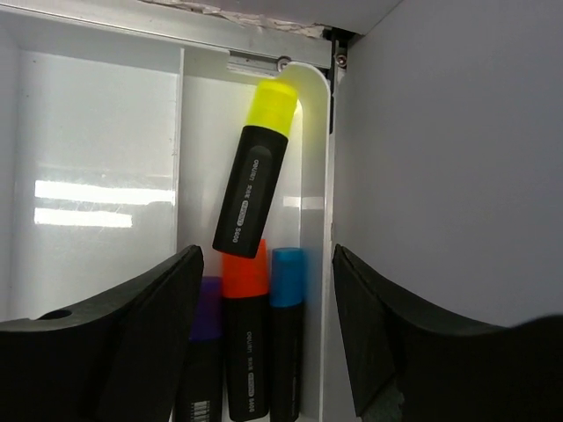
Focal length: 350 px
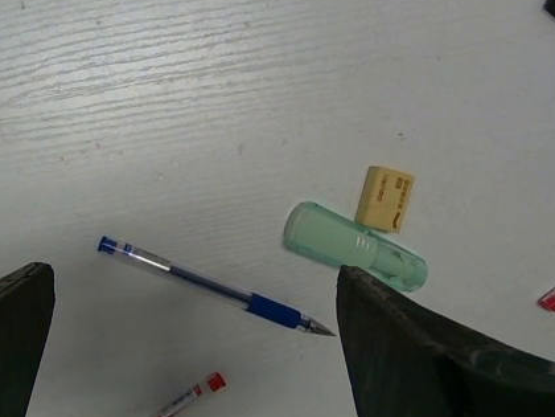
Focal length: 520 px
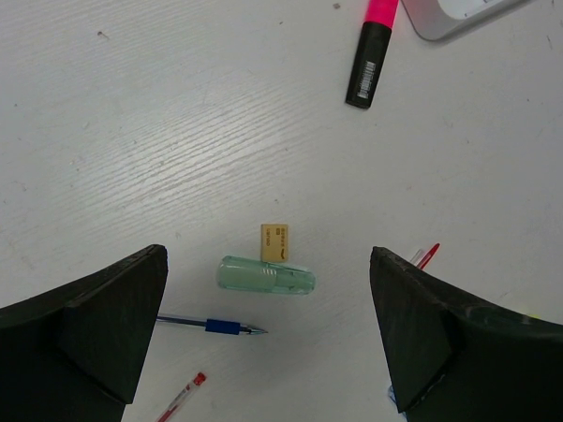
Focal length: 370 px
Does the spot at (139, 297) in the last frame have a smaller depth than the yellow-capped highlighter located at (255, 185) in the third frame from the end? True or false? true
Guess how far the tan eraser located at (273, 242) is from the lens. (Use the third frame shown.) approximately 12.4 in
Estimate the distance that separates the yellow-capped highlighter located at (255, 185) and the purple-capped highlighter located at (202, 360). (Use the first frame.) approximately 3.9 in
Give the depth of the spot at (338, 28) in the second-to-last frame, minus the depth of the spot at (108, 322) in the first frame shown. 8.2 in
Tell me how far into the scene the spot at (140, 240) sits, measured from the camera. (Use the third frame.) approximately 12.1 in
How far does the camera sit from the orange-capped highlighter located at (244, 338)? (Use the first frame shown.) approximately 7.6 in
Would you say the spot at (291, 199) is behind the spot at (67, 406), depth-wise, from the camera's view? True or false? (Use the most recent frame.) true
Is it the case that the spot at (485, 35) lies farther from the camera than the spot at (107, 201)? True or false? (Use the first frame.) false
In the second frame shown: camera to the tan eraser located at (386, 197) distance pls approximately 11.2 in
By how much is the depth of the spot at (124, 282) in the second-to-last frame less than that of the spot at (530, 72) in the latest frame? 4.4 in
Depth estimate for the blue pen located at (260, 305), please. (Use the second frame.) approximately 10.9 in
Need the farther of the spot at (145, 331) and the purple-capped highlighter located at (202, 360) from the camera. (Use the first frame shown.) the purple-capped highlighter located at (202, 360)
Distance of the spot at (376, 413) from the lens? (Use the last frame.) approximately 13.6 in
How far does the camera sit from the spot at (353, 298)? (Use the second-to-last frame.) approximately 5.2 in
